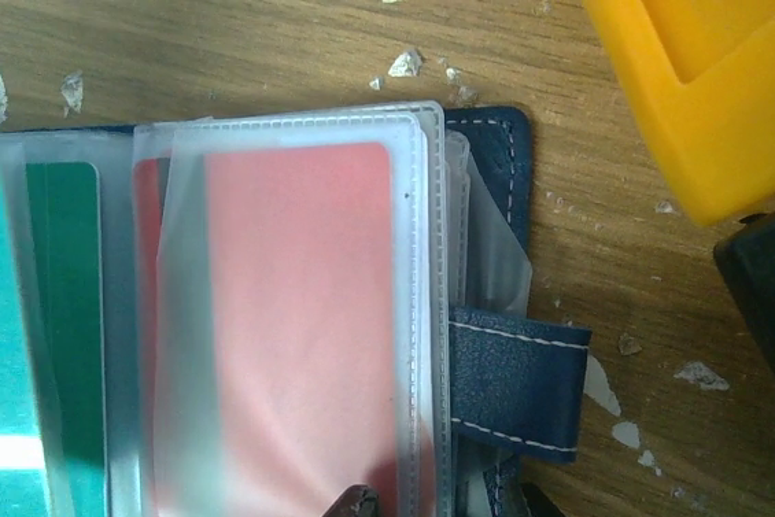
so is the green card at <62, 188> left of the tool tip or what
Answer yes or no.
yes
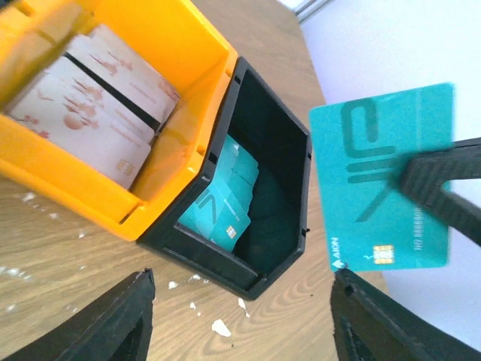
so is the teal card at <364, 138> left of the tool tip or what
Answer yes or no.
no
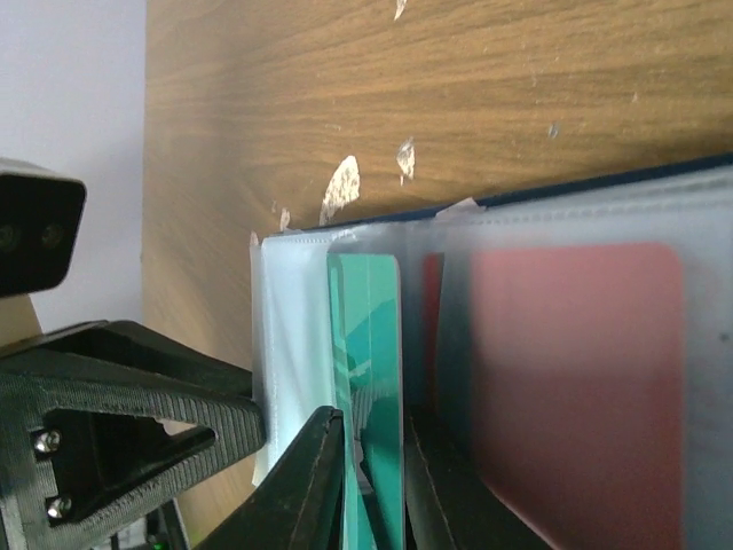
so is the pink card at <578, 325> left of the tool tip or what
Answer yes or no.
no
